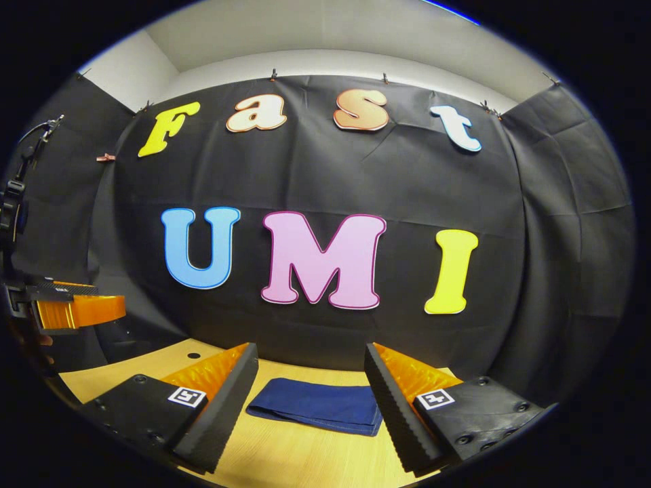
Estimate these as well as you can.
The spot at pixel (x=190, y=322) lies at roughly 0.56 metres from the camera.
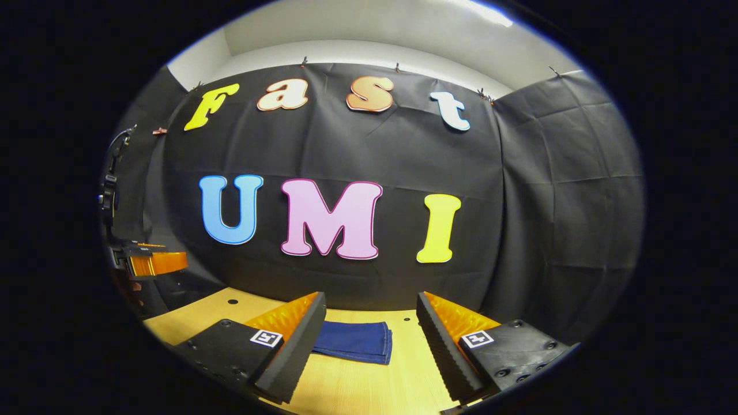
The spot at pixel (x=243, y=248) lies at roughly 0.57 metres from the camera.
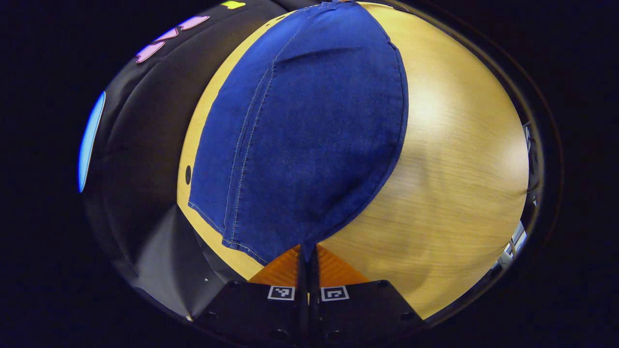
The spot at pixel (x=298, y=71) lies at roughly 0.17 metres from the camera.
